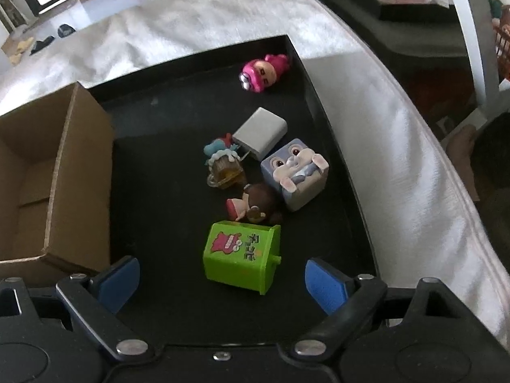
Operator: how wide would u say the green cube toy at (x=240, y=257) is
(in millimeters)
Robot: 58 mm
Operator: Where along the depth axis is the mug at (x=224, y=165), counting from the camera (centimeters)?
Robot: 27.9 cm
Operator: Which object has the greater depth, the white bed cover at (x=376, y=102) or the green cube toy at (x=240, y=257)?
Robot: the white bed cover
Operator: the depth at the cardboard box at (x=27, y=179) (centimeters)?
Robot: 33.7 cm
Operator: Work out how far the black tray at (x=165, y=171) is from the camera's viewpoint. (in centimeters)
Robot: 31.7 cm
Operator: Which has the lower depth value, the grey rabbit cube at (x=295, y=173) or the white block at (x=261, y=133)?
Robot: the grey rabbit cube
